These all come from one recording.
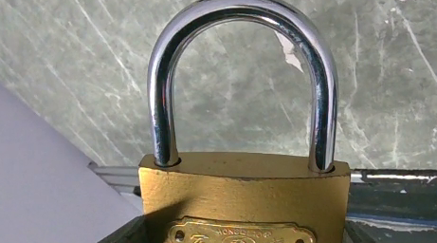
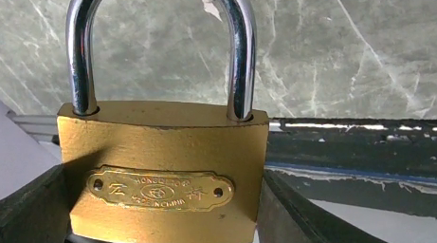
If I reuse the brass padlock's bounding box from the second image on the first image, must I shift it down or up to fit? Down.
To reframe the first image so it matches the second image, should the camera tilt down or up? Down.
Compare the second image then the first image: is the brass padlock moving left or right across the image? Right.
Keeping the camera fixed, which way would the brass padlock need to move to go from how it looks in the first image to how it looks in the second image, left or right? Left.
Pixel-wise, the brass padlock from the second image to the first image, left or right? Right.
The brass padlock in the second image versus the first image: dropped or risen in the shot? Risen.
